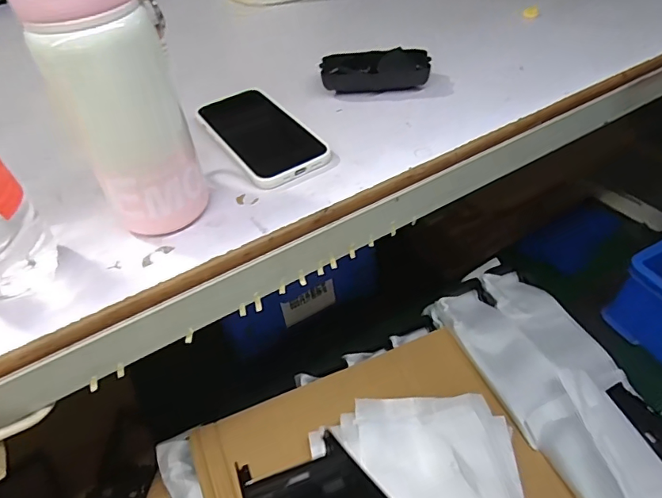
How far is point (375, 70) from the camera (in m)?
0.476
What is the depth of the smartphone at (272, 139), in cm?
43.7
